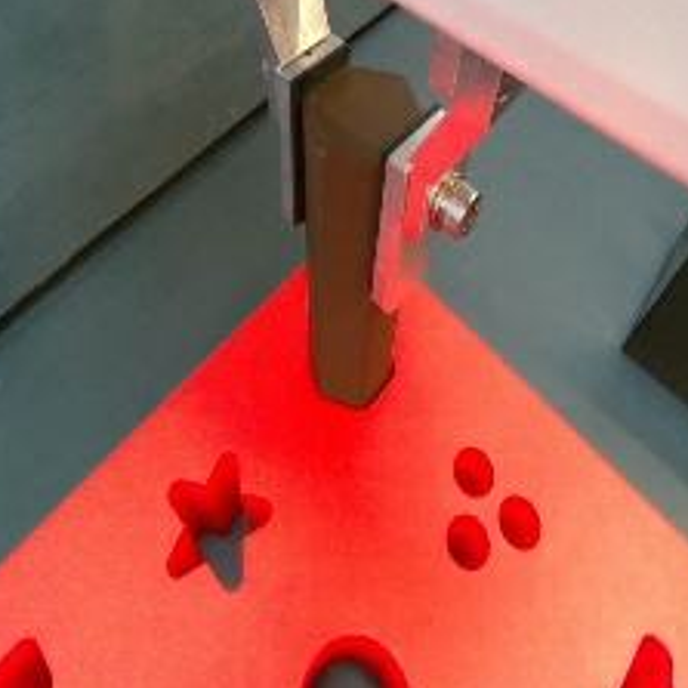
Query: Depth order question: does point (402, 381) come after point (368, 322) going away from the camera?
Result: Yes
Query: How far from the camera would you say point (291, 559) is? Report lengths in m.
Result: About 0.164 metres
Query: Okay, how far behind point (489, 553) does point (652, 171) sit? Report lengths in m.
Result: About 0.161 metres
